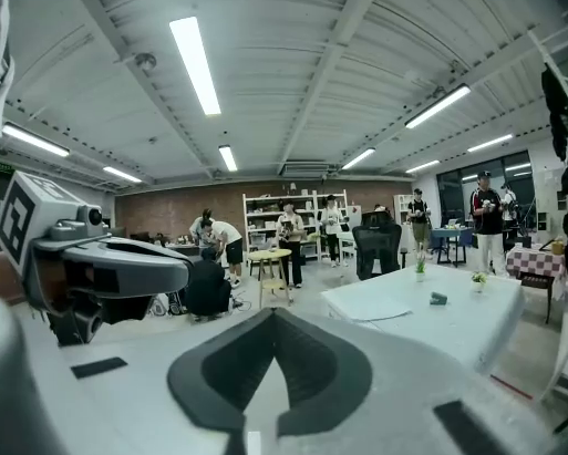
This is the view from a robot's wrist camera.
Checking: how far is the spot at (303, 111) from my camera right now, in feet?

7.2 ft.

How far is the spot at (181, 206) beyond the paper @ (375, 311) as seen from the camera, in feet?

13.3 ft.

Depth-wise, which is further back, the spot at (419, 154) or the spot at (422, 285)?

The spot at (419, 154).

